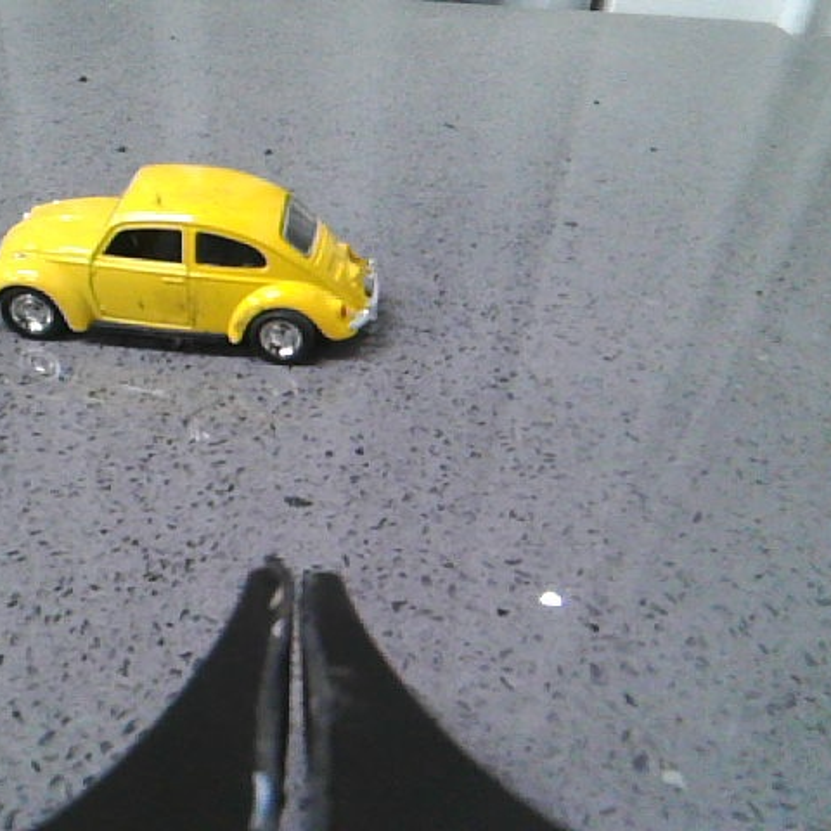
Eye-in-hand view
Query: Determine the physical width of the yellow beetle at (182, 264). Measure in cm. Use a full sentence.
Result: The yellow beetle at (182, 264) measures 4.7 cm across.
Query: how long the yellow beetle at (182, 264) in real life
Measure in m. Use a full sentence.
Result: The estimated length of the yellow beetle at (182, 264) is 0.107 m.
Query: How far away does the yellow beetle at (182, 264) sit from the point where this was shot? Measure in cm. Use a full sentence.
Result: The yellow beetle at (182, 264) has a depth from the camera of 22.2 cm.
